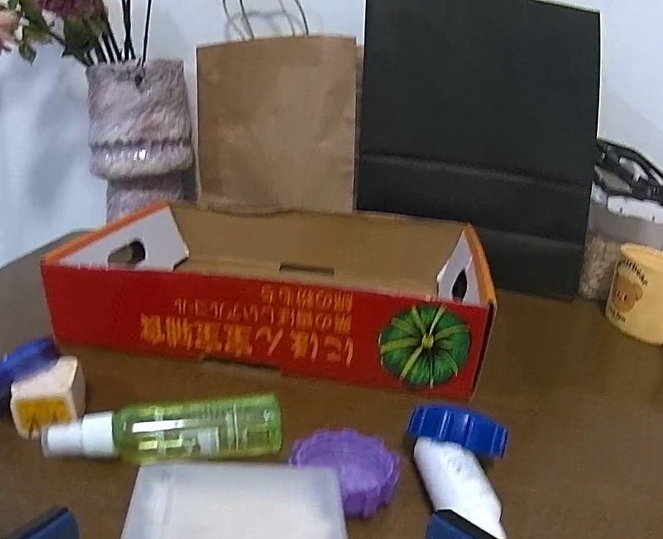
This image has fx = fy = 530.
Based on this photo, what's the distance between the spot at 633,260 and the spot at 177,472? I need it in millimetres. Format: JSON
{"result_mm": 472}

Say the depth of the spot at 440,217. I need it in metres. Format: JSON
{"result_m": 0.570}

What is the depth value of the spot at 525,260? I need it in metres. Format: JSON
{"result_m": 0.561}

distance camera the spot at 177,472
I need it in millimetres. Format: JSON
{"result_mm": 196}

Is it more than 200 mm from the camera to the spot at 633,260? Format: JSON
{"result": true}

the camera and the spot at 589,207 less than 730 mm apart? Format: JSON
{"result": true}

